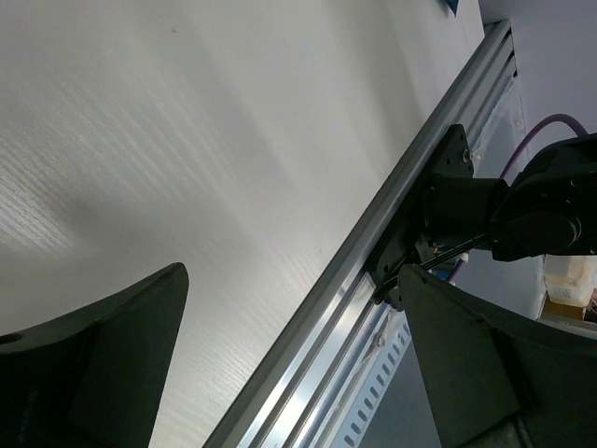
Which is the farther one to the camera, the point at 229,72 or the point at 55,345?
the point at 229,72

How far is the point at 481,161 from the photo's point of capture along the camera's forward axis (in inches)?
17.46

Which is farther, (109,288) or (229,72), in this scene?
(229,72)

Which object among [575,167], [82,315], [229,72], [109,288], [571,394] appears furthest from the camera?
[575,167]

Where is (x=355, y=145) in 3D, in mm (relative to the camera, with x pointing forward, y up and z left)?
(273, 62, -42)

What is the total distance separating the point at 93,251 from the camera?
0.155 metres

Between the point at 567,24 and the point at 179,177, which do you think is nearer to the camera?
the point at 179,177

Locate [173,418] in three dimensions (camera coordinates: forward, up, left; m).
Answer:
(0.189, -0.100, 0.066)

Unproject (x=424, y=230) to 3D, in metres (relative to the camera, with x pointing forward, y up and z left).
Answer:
(0.328, -0.002, -0.113)

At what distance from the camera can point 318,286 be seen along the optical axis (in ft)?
0.851

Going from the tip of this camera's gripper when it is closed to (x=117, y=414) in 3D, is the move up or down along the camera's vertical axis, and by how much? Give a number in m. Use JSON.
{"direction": "down", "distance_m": 0.028}

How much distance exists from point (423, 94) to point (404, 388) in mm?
286

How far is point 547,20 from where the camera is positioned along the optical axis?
1.489ft

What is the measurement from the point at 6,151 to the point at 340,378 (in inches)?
10.02

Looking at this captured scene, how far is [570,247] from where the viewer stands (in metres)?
0.251

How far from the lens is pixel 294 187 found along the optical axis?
233 mm

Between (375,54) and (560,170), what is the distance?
0.513 ft

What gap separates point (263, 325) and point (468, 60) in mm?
367

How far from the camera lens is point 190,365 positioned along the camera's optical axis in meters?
0.193

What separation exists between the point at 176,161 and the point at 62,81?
5.5 cm

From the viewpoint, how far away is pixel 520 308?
642mm

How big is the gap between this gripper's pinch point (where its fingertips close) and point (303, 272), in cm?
9.8

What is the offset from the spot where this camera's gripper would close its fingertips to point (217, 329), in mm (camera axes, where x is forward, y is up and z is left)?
(53, -37, 44)

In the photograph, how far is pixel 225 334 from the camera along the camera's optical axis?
0.207m

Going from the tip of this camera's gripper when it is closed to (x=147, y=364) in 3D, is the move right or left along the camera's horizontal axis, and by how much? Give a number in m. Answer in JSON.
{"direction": "left", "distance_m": 0.044}

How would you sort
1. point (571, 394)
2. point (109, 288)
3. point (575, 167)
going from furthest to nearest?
point (575, 167)
point (109, 288)
point (571, 394)
